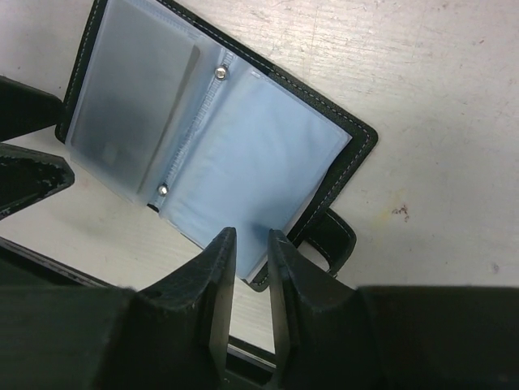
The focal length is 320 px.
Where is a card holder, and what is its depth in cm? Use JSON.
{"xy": [200, 132], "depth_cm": 15.9}
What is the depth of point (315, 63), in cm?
14.2
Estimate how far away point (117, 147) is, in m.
0.174
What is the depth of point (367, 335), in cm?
3.1
